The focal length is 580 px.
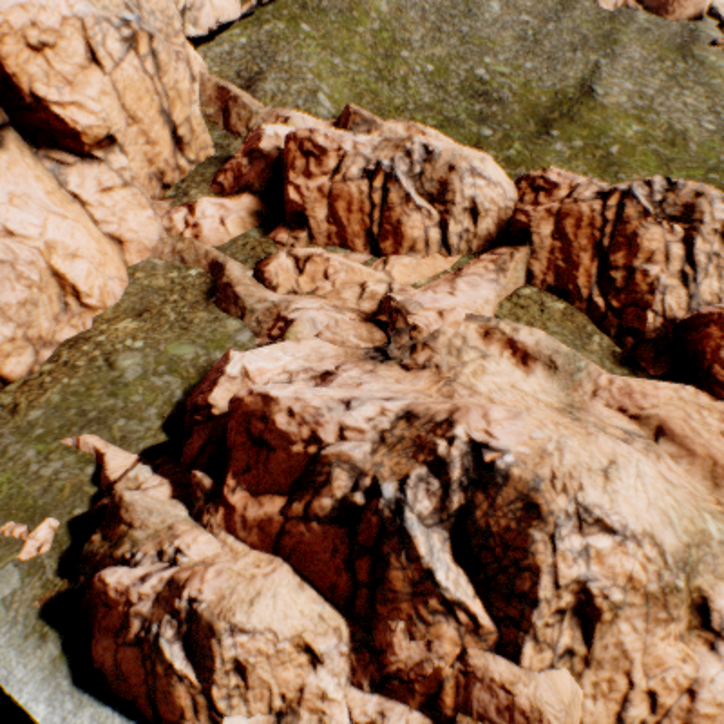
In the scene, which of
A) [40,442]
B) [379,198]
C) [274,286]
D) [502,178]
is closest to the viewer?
[40,442]

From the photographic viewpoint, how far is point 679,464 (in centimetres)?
2593

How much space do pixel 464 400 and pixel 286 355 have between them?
384 inches

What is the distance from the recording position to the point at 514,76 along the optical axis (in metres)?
63.5

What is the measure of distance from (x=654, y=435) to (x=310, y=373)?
54.9 feet

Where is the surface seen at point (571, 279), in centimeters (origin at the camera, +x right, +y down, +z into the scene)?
(1360, -541, 3702)

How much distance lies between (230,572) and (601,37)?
7768cm

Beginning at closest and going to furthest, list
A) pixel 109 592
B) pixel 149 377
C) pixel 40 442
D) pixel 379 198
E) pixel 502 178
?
pixel 109 592, pixel 40 442, pixel 149 377, pixel 379 198, pixel 502 178

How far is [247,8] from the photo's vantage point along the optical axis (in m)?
67.3

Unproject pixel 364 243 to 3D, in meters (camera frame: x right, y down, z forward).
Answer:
(0.24, -8.41, 40.37)

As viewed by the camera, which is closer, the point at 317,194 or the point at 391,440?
the point at 391,440

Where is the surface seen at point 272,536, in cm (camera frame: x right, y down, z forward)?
(-316, 616, 2097)

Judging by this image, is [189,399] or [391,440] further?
[189,399]

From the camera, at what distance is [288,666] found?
18.6 metres

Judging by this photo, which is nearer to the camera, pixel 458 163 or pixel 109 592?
pixel 109 592

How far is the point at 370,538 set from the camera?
63.1ft

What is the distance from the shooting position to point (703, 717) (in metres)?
18.9

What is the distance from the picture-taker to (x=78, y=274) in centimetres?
3410

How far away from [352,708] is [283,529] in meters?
5.93

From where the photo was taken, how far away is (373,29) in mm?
65824

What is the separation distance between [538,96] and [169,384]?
51.5 meters

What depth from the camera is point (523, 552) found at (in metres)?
18.2

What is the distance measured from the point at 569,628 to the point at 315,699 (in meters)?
8.19
